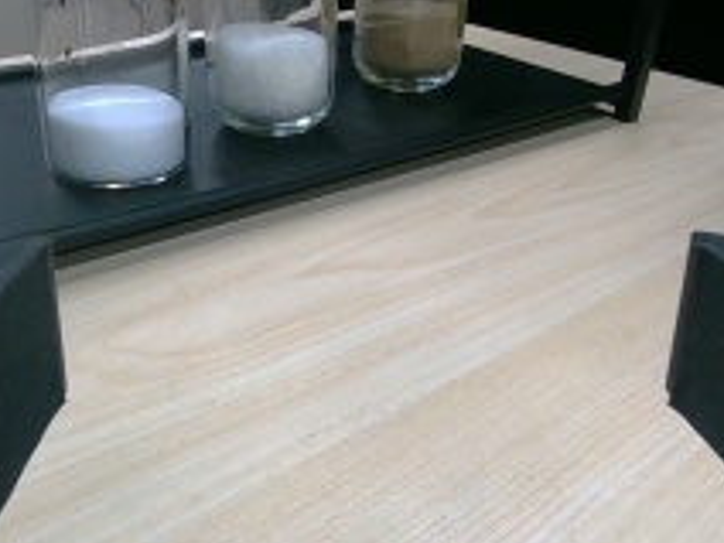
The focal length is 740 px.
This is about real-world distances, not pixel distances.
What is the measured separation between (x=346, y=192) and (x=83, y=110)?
0.11 metres

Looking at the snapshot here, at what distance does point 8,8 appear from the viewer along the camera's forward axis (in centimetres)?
150.3

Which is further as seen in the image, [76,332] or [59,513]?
[76,332]

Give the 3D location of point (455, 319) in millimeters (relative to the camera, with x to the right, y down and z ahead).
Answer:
(29, 15, 237)

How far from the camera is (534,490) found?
179 mm

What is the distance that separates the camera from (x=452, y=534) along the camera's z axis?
16.6 centimetres

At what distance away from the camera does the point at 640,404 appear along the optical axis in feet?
0.68

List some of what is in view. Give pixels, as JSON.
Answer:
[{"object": "clear glass shaker", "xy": [110, 25]}]

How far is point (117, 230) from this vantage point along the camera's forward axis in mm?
250

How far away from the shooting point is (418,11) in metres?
0.37

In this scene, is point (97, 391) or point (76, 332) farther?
point (76, 332)

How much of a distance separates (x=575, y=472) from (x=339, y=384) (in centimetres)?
6.3

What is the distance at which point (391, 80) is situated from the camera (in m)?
0.39

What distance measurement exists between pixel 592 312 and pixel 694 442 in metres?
0.06

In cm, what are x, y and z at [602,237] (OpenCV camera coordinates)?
(9.1, -1.4, 29.1)

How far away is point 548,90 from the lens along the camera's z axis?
42.0 centimetres

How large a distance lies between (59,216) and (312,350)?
0.360 feet

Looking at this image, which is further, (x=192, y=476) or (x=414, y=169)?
(x=414, y=169)
